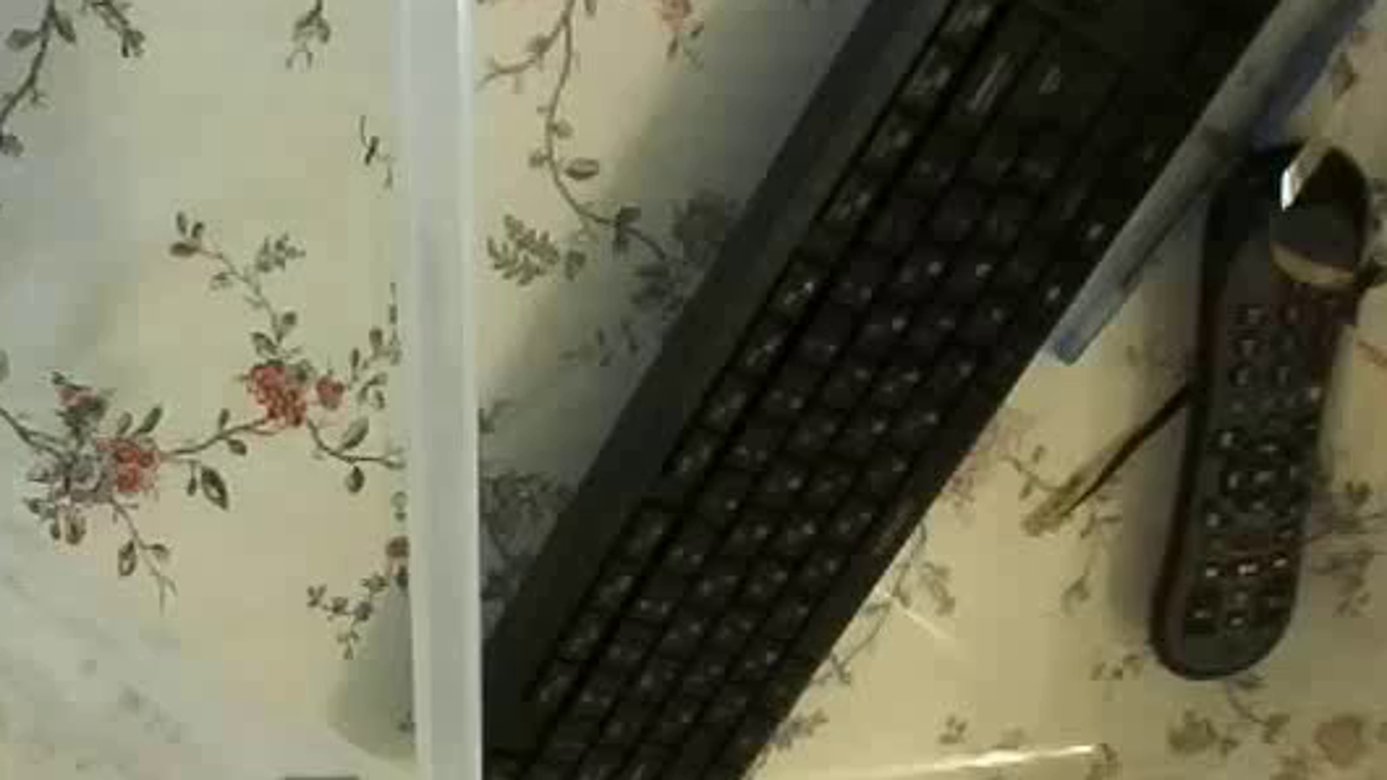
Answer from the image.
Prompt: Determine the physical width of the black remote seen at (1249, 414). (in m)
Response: 0.050 m

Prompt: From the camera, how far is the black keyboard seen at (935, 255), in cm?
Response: 57.6 cm

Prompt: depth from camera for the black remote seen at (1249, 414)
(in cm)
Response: 62.5 cm

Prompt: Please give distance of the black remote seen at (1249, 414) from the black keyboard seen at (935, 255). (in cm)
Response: 13.0 cm

